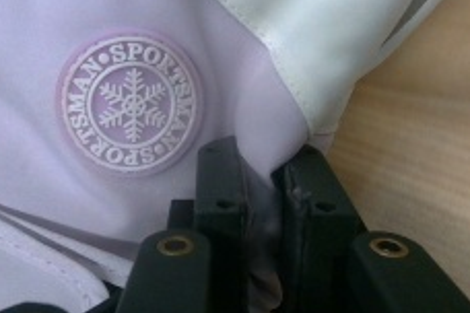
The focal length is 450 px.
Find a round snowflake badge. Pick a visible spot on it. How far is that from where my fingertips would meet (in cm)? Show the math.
Where the fingertips would meet: at (247, 182), depth ≈ 11.2 cm
Round snowflake badge: at (128, 99), depth ≈ 8.1 cm
Ahead = object depth − fingertip depth = 8.1 − 11.2 = -3.1 cm
Right of the fingertips ≈ -2.4 cm
Down from the fingertips ≈ -1.7 cm
Total distance = √(ahead² + right² + down²) = √((-3.1)² + (-2.4)² + (-1.7)²) = 4.3 cm
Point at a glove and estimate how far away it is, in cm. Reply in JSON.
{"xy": [159, 29], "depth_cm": 7.9}
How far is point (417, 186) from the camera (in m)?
0.138
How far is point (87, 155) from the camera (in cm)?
8.3
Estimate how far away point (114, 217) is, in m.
0.084
